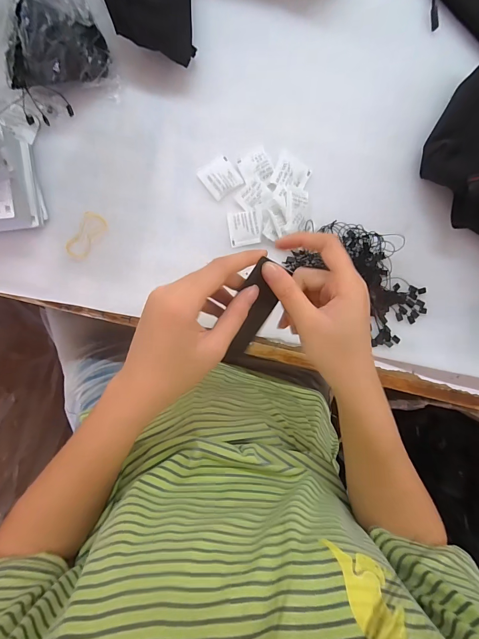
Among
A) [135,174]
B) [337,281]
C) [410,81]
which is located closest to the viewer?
[337,281]

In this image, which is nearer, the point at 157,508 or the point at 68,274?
the point at 157,508

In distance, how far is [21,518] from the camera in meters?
0.273

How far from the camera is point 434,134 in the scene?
0.389m

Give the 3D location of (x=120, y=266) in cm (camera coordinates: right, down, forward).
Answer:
(-13.7, -6.1, 37.0)

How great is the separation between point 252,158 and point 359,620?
1.368 ft

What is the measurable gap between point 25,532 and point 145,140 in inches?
15.71

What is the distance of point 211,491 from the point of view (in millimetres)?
284

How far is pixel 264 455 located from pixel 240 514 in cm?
6.3

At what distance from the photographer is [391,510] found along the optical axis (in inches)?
11.21

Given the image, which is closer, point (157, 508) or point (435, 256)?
point (157, 508)

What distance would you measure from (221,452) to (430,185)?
0.398 m

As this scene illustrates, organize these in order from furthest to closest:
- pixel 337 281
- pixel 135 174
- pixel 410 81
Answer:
1. pixel 410 81
2. pixel 135 174
3. pixel 337 281

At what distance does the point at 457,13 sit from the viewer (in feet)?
1.286

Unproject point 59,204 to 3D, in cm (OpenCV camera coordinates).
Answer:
(-20.1, -12.8, 35.8)

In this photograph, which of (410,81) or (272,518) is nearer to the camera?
(272,518)

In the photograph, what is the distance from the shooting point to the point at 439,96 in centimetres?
39.2

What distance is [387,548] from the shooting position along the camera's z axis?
0.274 meters

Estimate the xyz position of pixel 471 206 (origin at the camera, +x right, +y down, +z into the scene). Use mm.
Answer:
(263, -127, 362)

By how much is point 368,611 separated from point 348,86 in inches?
19.80

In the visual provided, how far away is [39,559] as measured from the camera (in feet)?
0.846

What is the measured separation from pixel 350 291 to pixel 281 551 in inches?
7.42

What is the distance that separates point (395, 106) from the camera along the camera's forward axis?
397mm
